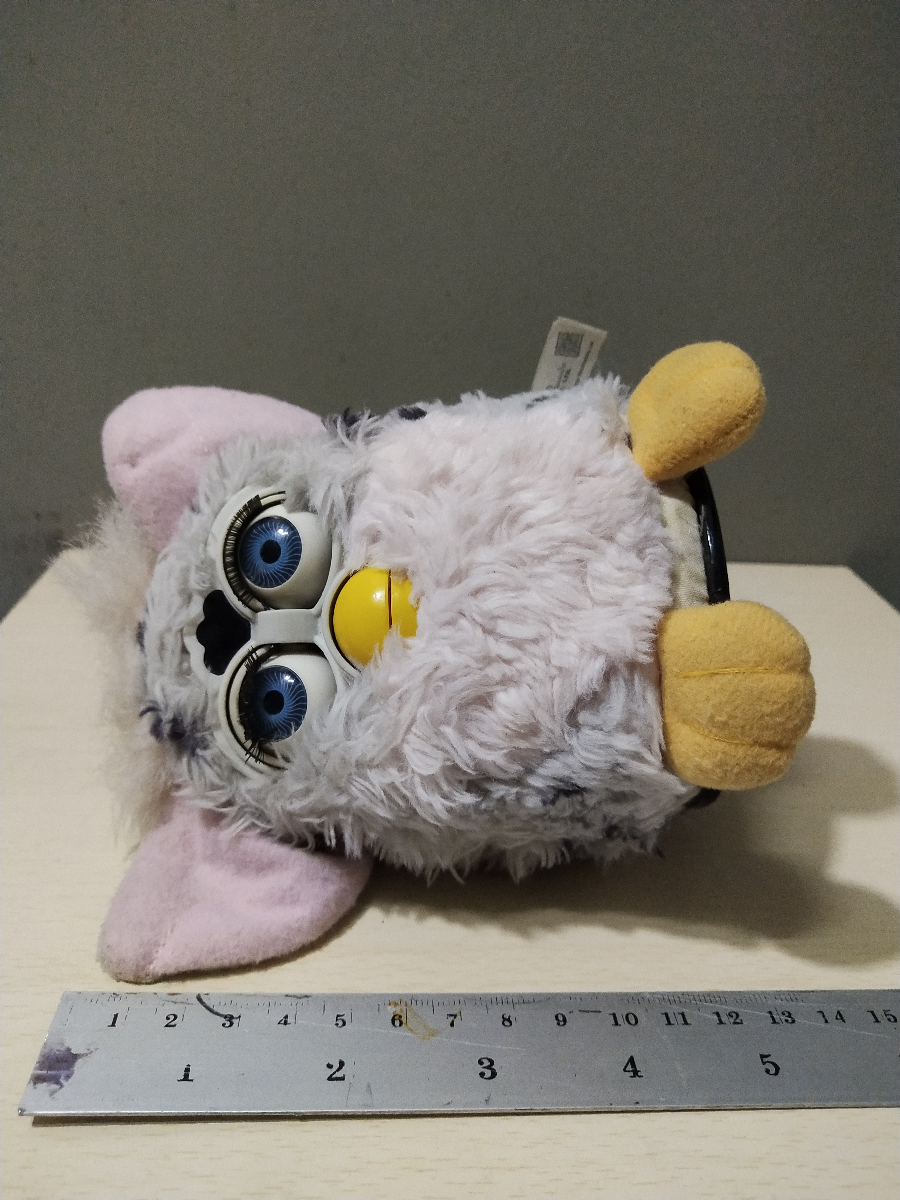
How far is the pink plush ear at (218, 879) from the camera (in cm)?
21.0
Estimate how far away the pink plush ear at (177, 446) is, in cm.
23.3
